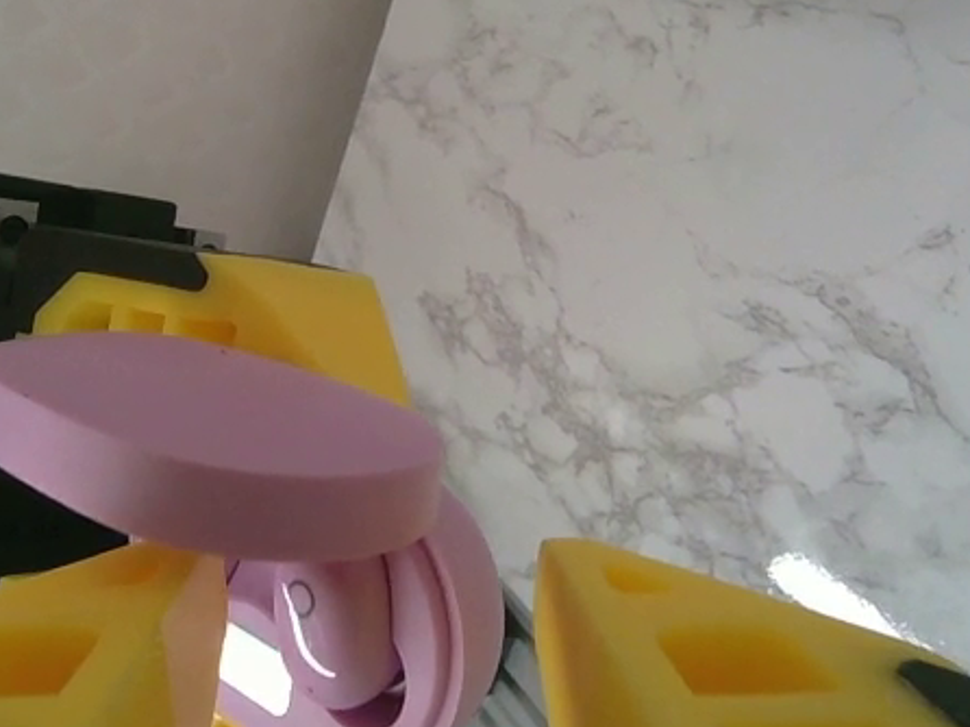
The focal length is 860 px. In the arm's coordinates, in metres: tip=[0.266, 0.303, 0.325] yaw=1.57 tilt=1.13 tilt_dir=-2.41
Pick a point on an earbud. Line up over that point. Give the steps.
Earbud: at (329, 606)
Spot straight below the gripper: (429, 567)
Error right in the picture ≈ -0.011 m
Error up in the picture ≈ -0.005 m
Picture right, in the arm's axes = (cos(yaw), sin(yaw)) = (cos(1.57), sin(1.57)) = (0.001, 1.000)
Picture up, in the arm's axes = (-sin(yaw), cos(yaw)) = (-1.000, 0.001)
Move = error right × picture right + error up × picture up = -0.011 × (0.001, 1.000) + (-0.005) × (-1.000, 0.001) = (0.005, -0.011) m
Goal = tip + move = (0.266, 0.303) + (0.005, -0.011) = (0.271, 0.292) m
Length of the move = √(0.005² + (-0.011)²) = 0.012 m
Lined up already (within 0.02 m)? 0.012 < 0.02, so yes
